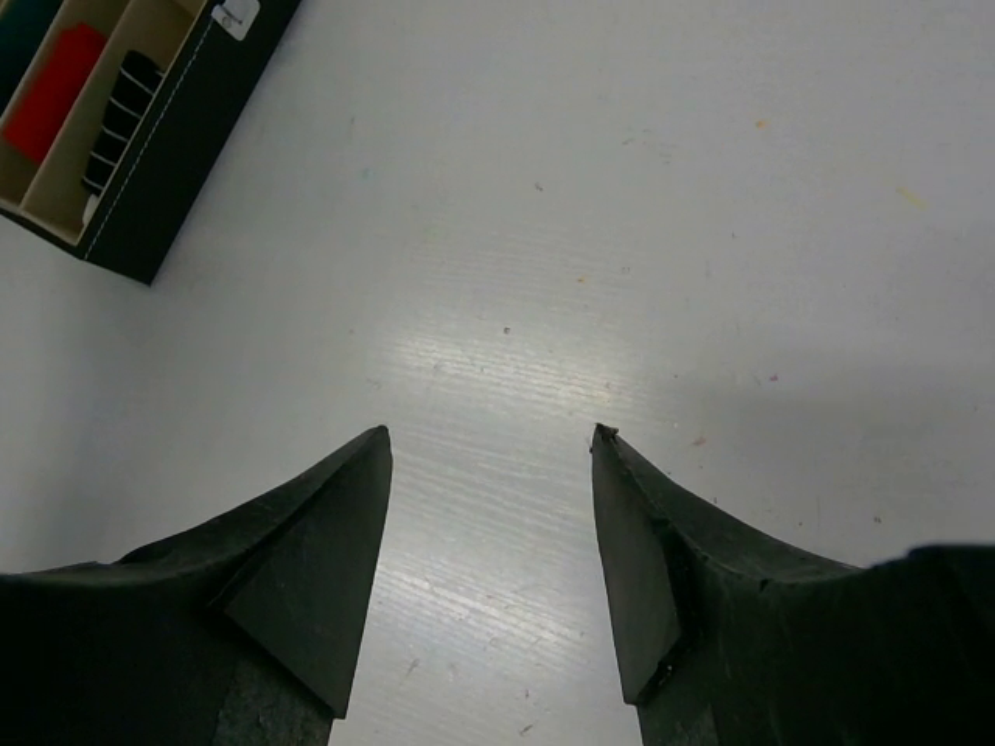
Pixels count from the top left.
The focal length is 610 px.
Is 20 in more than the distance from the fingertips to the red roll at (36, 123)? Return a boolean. true
